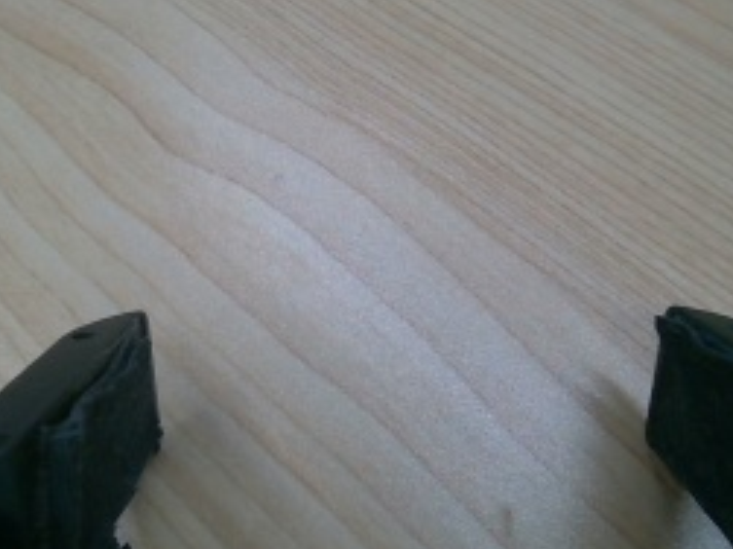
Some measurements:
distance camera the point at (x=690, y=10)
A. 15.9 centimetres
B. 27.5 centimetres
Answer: A.
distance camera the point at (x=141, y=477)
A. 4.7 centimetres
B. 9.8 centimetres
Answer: B.
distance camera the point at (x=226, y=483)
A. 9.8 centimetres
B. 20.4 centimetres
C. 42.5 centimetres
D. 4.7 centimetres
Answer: A.
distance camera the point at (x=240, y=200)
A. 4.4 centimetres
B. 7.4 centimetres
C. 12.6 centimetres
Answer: C.
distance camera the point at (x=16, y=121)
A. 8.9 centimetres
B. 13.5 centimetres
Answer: B.
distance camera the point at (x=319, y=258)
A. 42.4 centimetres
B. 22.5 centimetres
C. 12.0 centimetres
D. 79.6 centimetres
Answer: C.
